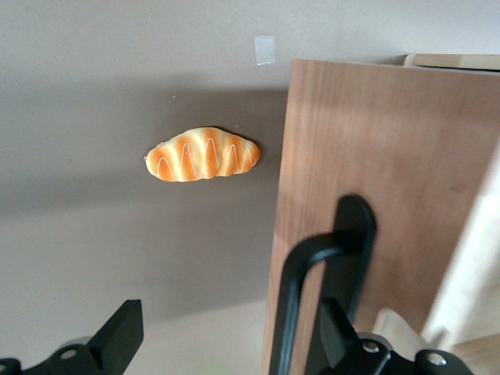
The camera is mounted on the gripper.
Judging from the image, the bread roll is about 0.135 meters long.
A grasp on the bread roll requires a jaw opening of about 0.059 meters.
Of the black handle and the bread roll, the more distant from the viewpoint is the bread roll.
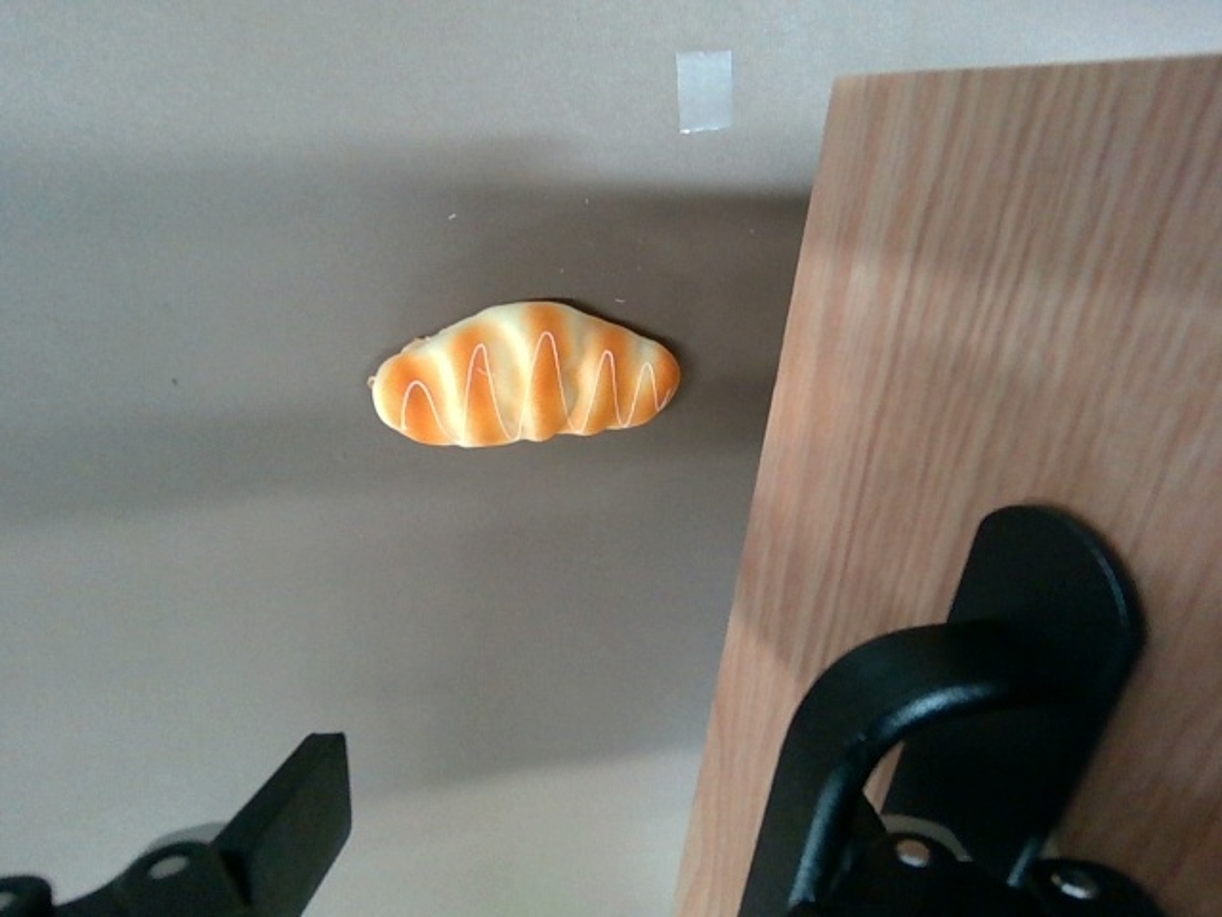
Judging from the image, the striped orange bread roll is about 0.135 meters long.
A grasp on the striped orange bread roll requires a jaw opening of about 0.060 meters.
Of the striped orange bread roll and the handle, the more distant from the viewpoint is the striped orange bread roll.
